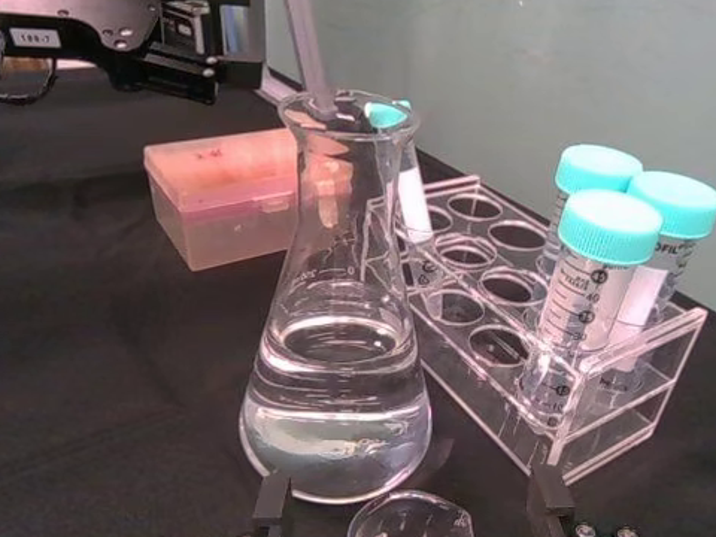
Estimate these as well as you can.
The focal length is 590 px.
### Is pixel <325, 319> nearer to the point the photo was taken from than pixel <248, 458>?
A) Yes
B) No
A) Yes

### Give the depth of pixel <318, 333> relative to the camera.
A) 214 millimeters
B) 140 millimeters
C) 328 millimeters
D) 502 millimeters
A) 214 millimeters

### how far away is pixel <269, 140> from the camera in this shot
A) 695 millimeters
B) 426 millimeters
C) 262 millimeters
B) 426 millimeters

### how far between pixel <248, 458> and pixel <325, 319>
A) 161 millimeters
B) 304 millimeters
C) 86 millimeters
C) 86 millimeters

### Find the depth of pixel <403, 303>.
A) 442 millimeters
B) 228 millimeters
B) 228 millimeters

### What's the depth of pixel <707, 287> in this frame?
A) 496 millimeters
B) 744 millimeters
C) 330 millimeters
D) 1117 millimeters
B) 744 millimeters

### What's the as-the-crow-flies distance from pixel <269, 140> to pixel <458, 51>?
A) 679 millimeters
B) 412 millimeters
A) 679 millimeters

